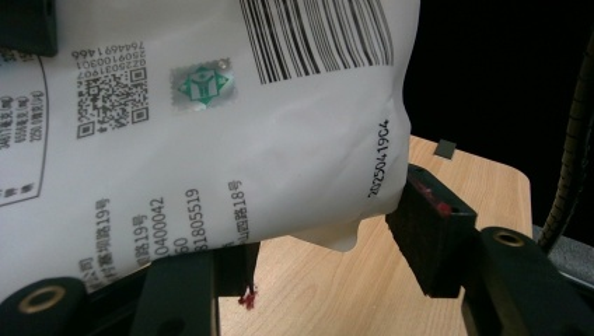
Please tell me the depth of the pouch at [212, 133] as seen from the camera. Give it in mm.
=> 56 millimeters
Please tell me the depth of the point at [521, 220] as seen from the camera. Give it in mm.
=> 282 millimeters
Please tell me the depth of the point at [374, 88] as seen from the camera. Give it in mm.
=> 63 millimeters
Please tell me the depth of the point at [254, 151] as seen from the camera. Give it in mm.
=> 56 millimeters
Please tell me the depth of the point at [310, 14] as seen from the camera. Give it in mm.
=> 62 millimeters
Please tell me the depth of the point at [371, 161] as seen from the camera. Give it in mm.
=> 63 millimeters
